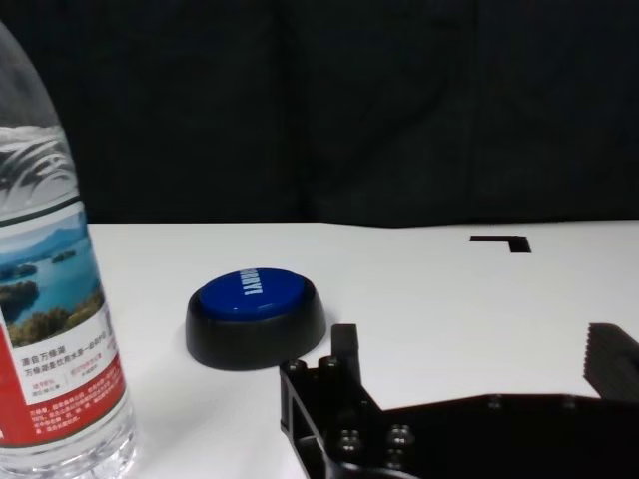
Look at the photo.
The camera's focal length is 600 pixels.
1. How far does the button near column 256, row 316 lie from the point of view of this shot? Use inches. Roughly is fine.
13
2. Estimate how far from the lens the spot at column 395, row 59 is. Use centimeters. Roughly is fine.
52
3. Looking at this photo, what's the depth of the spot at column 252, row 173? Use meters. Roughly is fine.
0.61
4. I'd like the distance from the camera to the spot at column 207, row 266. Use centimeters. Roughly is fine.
51
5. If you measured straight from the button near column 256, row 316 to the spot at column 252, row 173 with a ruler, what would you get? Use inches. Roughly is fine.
11
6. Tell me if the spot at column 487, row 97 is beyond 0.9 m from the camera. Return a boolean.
False
